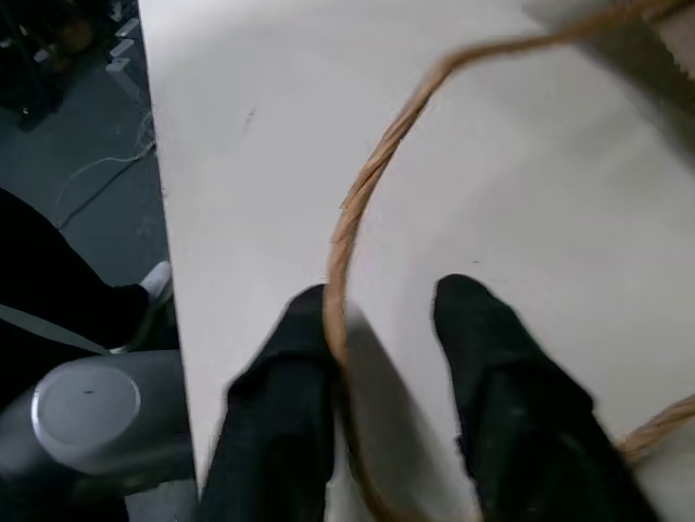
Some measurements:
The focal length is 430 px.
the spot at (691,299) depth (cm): 9
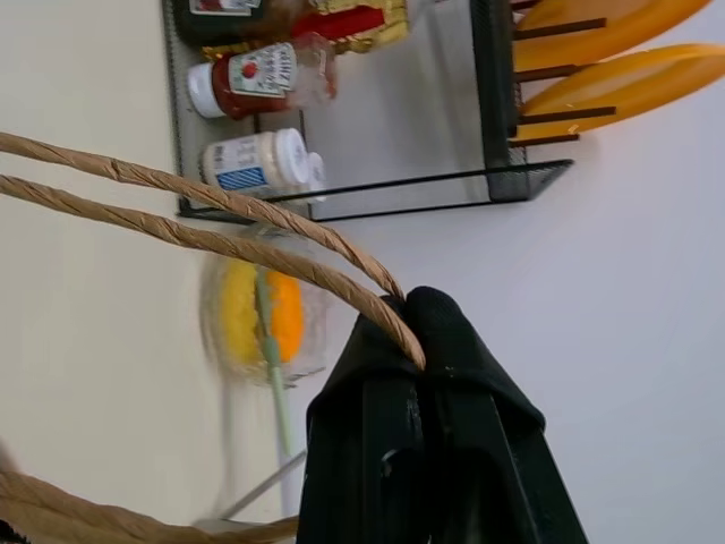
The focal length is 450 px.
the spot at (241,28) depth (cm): 42
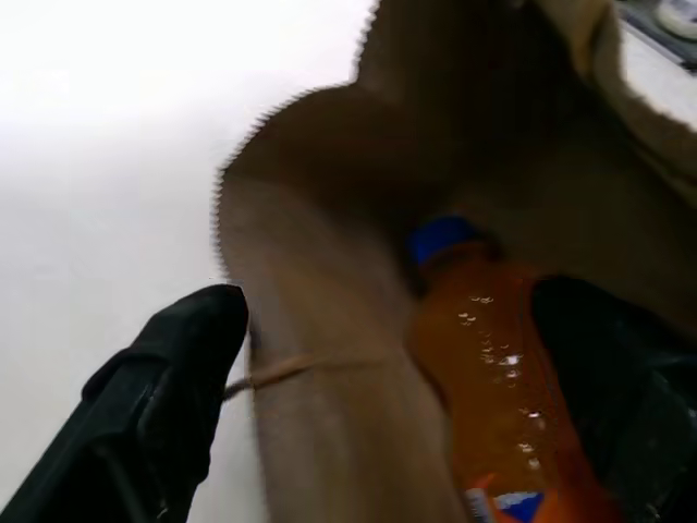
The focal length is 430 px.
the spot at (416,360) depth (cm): 14
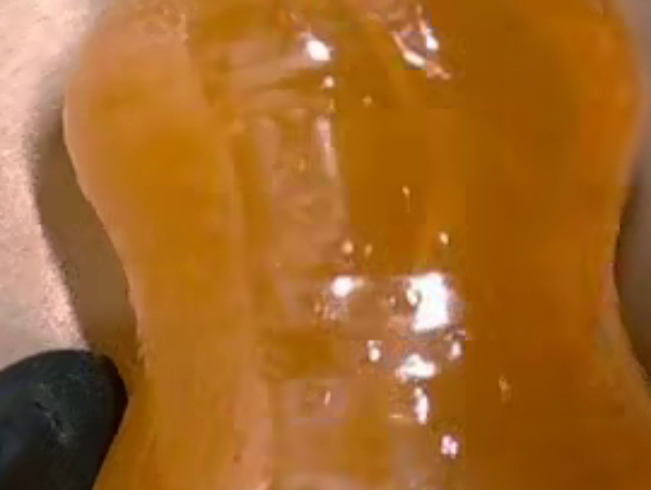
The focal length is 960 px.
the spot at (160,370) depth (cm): 8
